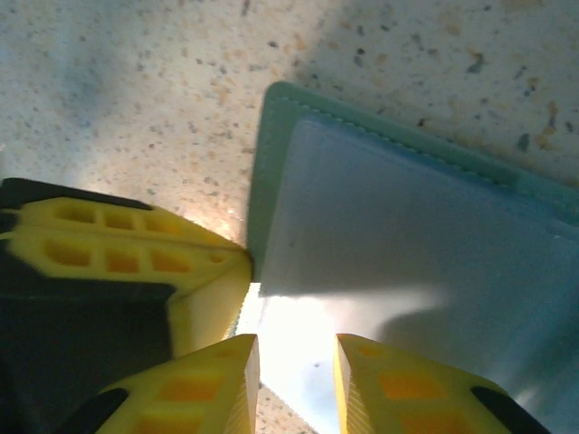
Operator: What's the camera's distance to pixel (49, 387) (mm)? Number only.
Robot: 72
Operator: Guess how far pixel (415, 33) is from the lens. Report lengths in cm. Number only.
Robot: 7.0
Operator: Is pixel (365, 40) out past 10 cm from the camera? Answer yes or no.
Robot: No.
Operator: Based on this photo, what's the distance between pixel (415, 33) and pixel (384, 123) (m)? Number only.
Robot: 0.018
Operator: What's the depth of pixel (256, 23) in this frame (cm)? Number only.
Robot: 9.1
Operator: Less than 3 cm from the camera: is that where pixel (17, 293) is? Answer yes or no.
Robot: No.
